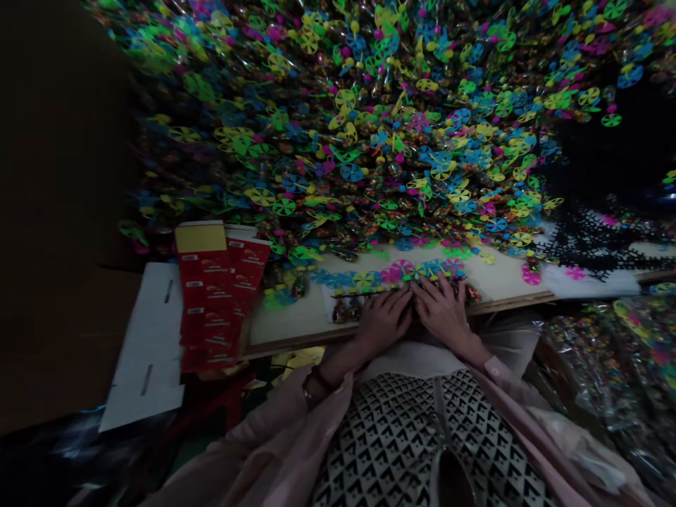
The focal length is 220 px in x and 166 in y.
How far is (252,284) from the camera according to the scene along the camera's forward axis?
0.487 metres

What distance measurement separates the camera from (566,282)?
15.29 inches

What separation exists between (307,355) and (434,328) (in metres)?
0.918

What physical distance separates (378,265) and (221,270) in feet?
0.975

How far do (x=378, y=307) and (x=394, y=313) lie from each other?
3.2 centimetres

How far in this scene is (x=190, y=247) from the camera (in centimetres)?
51.1

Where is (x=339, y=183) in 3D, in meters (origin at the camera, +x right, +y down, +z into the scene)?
(0.005, -0.181, 0.457)

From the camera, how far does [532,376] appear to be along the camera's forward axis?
825 mm

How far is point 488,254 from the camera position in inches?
17.50

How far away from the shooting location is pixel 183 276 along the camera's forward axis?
0.523m

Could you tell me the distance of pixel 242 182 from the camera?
1.598ft

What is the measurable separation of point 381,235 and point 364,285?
0.468 feet

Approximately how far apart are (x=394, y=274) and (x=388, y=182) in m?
0.255

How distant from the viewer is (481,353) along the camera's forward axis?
1.021 ft

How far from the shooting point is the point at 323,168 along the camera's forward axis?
43.9 centimetres

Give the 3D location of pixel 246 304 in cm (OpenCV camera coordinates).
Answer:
(-16.2, 12.8, 49.0)

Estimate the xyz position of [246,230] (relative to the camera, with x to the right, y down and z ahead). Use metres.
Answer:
(-0.166, -0.057, 0.495)

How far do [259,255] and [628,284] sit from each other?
2.678ft
